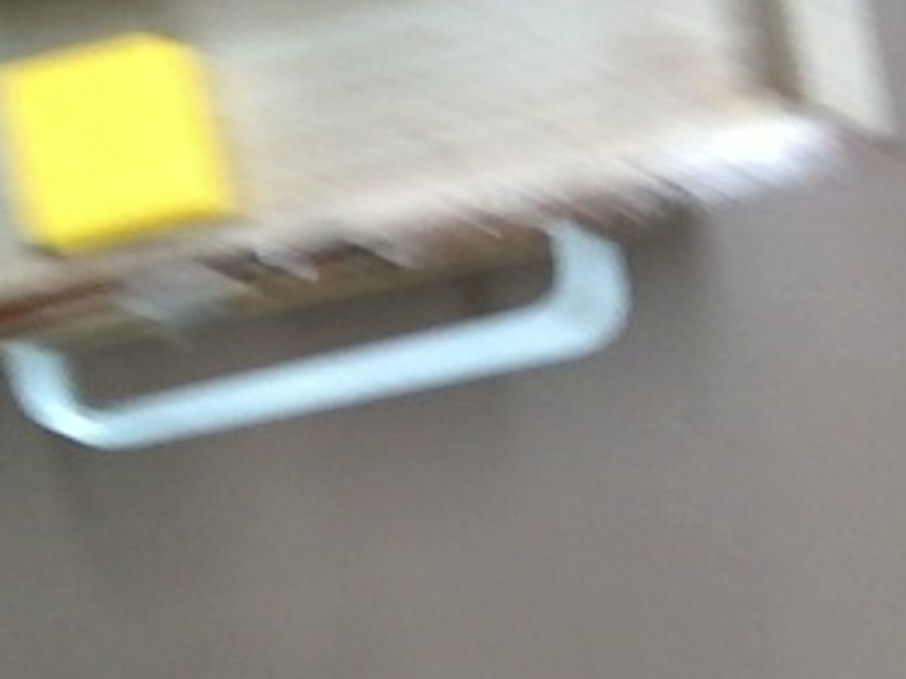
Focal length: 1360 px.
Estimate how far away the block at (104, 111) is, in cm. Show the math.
True size ≈ 5.6 cm
Edges: (88, 42), (135, 240)
Size in pixels = √((135 − 88)² + (240 − 42)²) = 204 px
Distance from the camera = focal length × true size ÷ size in pixels = 1360 × 5.6 ÷ 204 = 37.3 cm
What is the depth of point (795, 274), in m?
0.553
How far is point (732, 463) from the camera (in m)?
0.550
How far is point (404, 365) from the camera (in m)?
0.405
